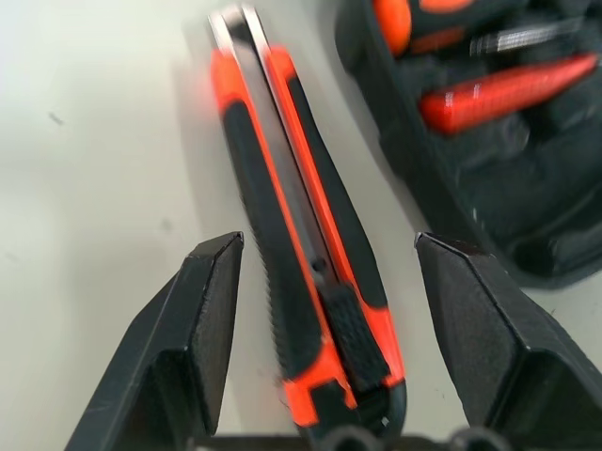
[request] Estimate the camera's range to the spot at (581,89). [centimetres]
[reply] 15.0
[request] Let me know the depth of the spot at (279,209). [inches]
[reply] 4.4
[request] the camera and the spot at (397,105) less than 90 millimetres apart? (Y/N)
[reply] N
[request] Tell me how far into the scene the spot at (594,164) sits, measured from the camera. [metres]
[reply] 0.153
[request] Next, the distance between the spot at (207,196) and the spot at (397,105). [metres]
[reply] 0.072
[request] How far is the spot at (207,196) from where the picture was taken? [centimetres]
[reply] 12.8
